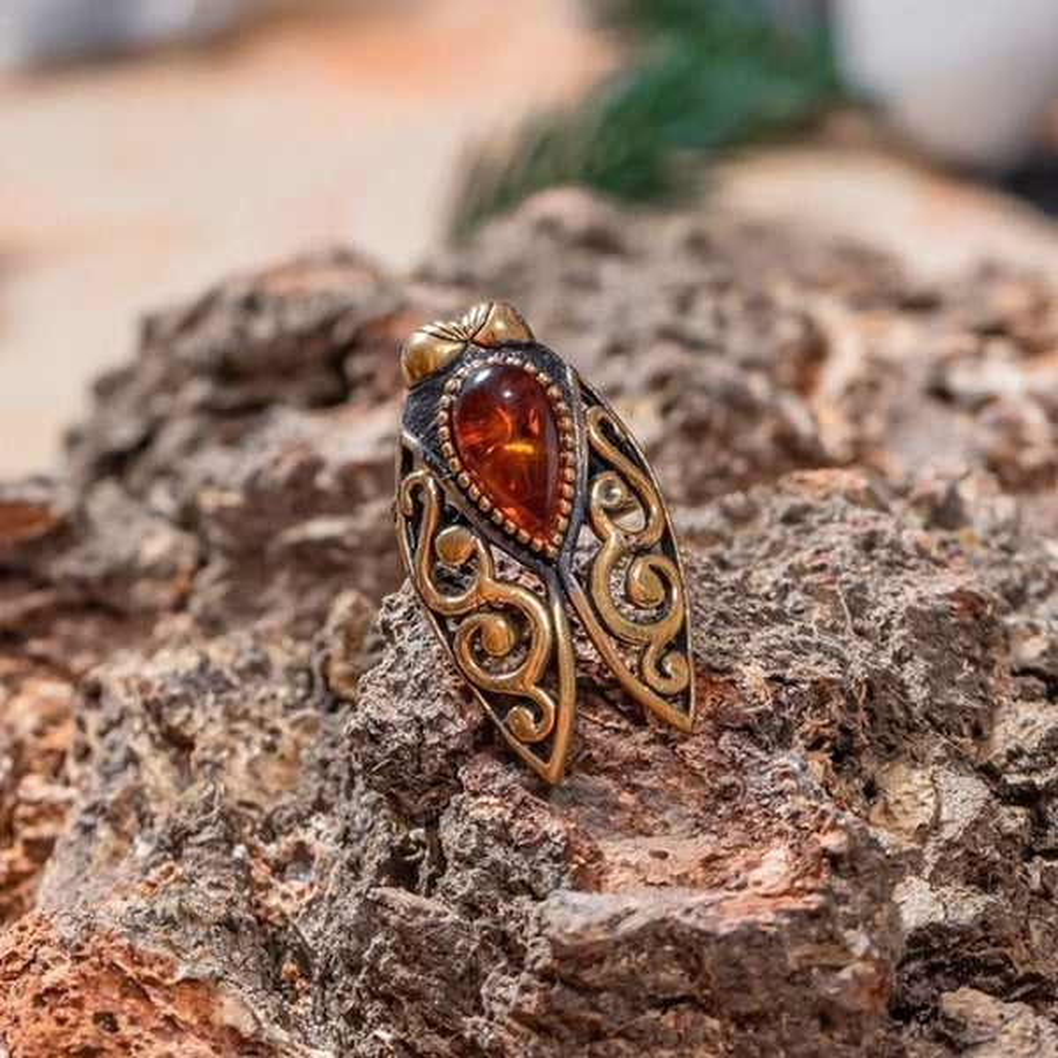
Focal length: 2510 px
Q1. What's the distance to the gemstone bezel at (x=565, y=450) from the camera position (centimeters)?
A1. 18.6 cm

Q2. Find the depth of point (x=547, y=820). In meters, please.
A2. 0.172 m

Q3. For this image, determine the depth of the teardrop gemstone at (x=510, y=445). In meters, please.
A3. 0.185 m

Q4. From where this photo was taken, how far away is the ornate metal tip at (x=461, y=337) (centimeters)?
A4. 18.7 cm

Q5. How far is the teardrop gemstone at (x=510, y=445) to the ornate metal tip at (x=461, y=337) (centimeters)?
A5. 0.9 cm

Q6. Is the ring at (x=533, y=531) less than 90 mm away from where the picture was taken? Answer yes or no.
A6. No

